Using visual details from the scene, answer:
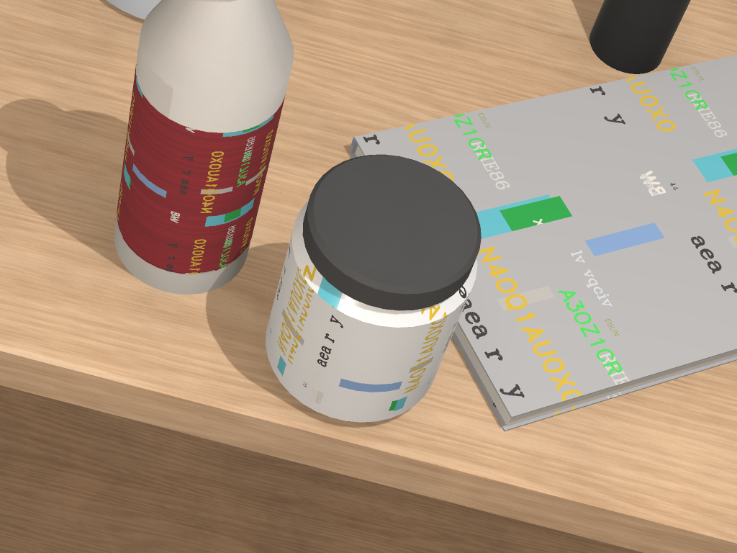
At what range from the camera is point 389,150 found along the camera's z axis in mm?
793

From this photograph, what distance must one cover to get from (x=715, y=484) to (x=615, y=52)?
0.827ft

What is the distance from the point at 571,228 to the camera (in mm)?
786

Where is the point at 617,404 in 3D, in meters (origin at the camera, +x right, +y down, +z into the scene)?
(0.111, 0.057, 0.744)

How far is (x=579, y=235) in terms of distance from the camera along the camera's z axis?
78.4 cm

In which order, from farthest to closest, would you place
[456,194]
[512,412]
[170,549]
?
[170,549] → [512,412] → [456,194]

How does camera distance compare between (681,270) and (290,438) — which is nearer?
(290,438)

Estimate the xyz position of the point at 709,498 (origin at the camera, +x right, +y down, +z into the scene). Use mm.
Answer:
(148, 97, 723)

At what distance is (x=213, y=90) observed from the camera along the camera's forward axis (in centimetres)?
63.2

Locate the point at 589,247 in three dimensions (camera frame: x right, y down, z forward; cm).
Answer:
(10.4, -1.4, 78.1)

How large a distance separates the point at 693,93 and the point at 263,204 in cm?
24.1

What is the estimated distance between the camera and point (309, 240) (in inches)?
25.56

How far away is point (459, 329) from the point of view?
0.744 metres

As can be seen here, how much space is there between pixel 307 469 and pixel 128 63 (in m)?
0.672

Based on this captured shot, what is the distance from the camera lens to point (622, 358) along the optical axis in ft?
2.444

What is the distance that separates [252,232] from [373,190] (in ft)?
0.298

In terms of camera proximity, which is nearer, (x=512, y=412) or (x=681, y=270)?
(x=512, y=412)

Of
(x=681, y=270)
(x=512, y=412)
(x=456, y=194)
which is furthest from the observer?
(x=681, y=270)

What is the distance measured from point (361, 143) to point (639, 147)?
14.3cm

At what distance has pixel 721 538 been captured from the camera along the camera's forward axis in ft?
2.344

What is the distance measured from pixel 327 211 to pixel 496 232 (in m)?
0.145

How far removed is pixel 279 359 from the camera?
701 millimetres

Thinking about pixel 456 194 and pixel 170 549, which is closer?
pixel 456 194
